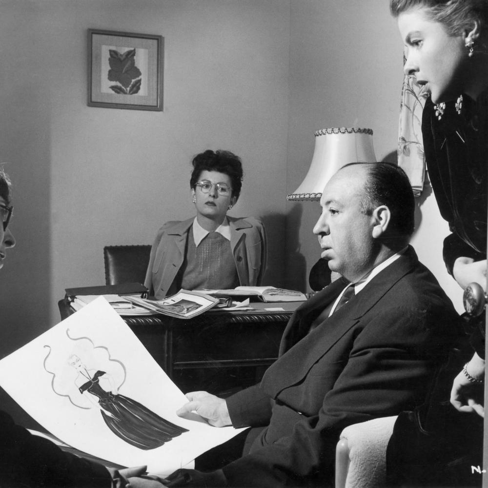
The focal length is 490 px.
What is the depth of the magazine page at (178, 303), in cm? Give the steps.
Edges: (127, 297), (206, 311)
True size: about 22.4 cm
Size in the image = sqrt((206 - 127)^2 + (311 - 297)^2) = 80 px
Depth = focal length * true size / size in the image = 490 * 22.4 / 80 = 137.2 cm
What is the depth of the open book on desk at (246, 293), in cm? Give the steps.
Edges: (200, 292), (303, 293)
True size: about 33.4 cm
Size in the image = sqrt((303 - 200)^2 + (293 - 292)^2) = 103 px
Depth = focal length * true size / size in the image = 490 * 33.4 / 103 = 158.9 cm
